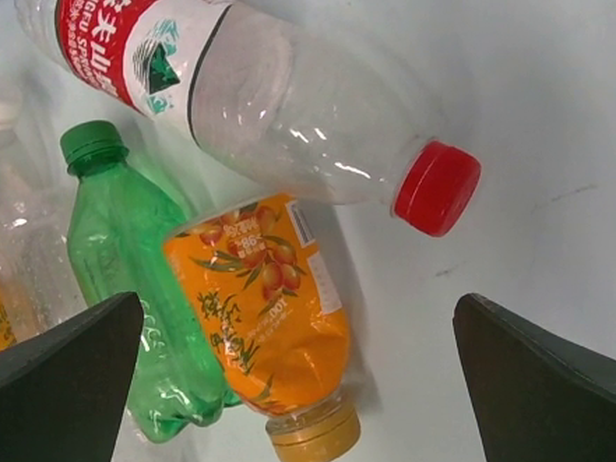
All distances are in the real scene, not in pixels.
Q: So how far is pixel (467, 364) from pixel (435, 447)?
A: 0.119m
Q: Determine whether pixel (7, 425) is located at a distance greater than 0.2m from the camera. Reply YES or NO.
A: NO
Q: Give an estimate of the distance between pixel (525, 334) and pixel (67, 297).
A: 0.239m
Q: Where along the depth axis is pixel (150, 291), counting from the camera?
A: 0.248m
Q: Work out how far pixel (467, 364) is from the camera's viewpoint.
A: 0.138m
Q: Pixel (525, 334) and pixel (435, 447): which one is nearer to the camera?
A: pixel (525, 334)
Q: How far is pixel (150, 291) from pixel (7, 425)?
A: 0.168m
